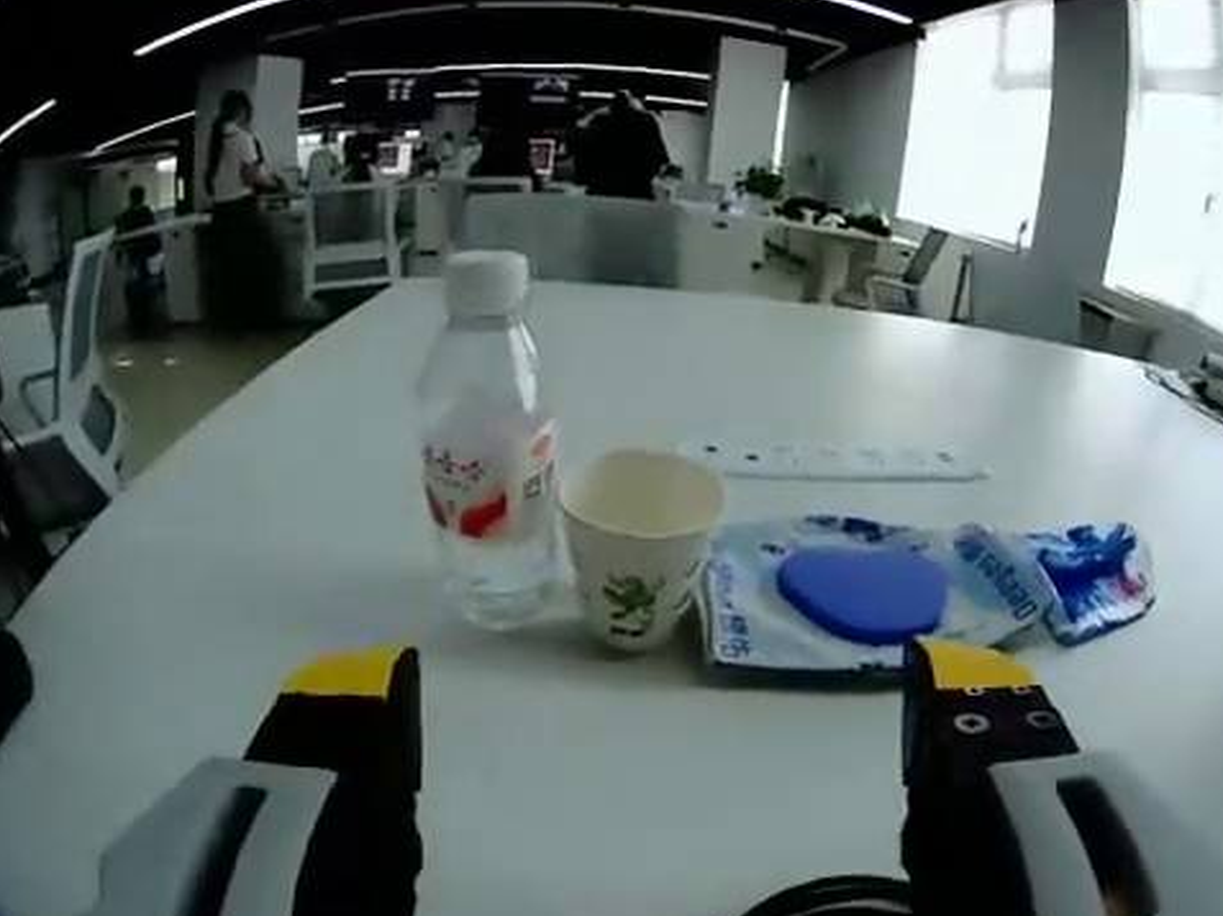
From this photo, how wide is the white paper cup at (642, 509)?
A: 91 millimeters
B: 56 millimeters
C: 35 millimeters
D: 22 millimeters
B: 56 millimeters
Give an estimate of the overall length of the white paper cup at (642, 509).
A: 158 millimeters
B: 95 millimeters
B: 95 millimeters
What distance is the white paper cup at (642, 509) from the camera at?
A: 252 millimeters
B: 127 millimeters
A: 252 millimeters
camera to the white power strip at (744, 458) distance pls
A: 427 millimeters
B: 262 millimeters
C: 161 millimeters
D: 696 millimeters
A: 427 millimeters
